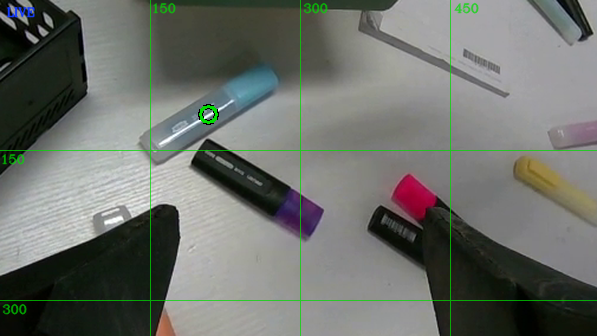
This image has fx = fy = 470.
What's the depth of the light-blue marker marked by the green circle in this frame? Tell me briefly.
Maybe 346 millimeters.

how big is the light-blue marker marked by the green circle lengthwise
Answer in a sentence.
It's 119 millimeters long.

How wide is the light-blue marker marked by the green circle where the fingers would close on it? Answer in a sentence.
It's about 25 millimeters across.

